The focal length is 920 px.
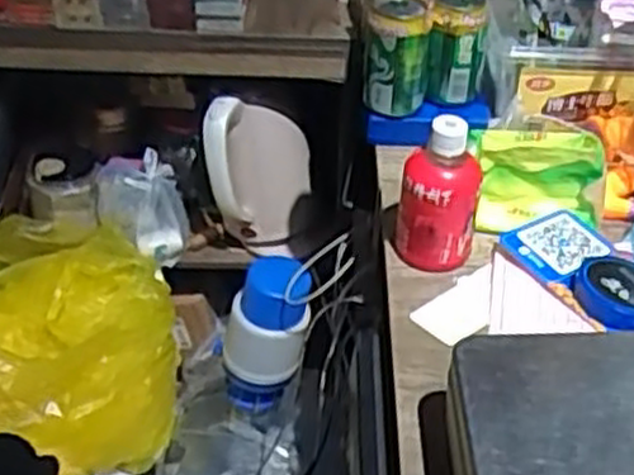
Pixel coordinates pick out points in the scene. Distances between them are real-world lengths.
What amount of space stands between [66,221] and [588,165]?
83.3 centimetres

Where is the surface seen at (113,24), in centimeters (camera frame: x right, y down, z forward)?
(-25.6, -27.1, 117.3)

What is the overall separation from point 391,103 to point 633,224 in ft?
0.921

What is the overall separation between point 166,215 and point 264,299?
1.185ft

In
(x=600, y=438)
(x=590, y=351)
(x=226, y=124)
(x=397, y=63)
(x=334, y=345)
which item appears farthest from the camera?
(x=226, y=124)

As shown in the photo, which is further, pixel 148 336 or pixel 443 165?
pixel 148 336

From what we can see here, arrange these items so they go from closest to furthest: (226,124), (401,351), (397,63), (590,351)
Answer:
(590,351), (401,351), (397,63), (226,124)

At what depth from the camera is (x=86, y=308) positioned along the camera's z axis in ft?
4.103

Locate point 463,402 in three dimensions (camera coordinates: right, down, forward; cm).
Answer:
(9.6, 10.7, 59.7)

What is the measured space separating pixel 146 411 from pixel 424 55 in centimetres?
60.0

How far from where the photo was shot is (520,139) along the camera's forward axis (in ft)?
2.898

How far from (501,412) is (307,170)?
818 mm

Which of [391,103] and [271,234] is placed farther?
[271,234]

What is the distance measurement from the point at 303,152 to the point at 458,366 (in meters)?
0.768

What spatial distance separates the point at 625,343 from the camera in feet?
2.089

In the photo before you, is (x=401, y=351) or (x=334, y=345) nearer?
(x=401, y=351)

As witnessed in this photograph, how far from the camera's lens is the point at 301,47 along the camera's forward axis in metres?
1.187

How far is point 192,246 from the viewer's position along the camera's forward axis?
1.413 metres

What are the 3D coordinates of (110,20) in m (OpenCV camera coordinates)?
(-0.259, -0.275, 1.171)

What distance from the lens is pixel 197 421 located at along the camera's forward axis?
1.289 metres

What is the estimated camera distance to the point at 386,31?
0.906 meters

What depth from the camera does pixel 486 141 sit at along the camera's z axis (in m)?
0.887

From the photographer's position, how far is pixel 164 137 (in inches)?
55.05
